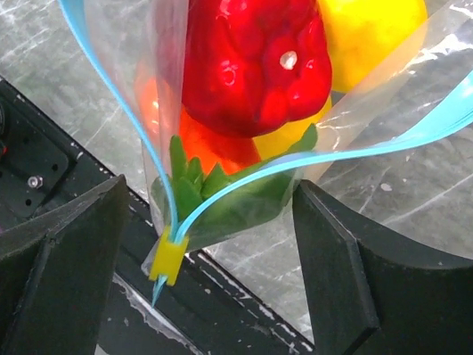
The lateral shift required before the jaws line up with the lumpy red pepper located at (256, 53) is 0.018 m right.
The camera sees the lumpy red pepper located at (256, 53) at a depth of 0.154 m.
